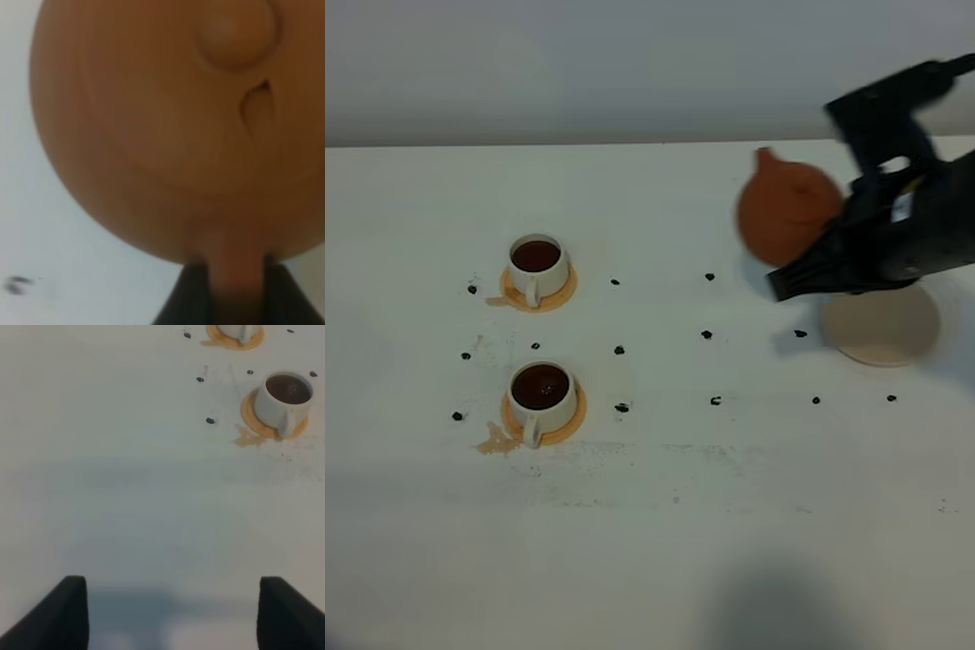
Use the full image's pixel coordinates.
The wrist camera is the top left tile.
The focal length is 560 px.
The point at [46, 228] vs the point at [199, 267]: how much deeper into the scene is the first?
A) 33.6 cm B) 16.3 cm C) 69.3 cm
B
How far into the scene is the point at [26, 18], counting from the camera?
A) 117.8 cm B) 29.7 cm C) 47.1 cm D) 74.5 cm
B
How far apart are the point at [62, 234] and the point at [301, 260] in real space, point to point?
A) 5.6 cm B) 11.6 cm
B
Distance of the point at [83, 240] from the lens?
A) 27.4 cm B) 12.7 cm
A
Find the depth of the point at [121, 270].
A) 27.1 cm B) 13.2 cm C) 55.5 cm D) 6.4 cm
A
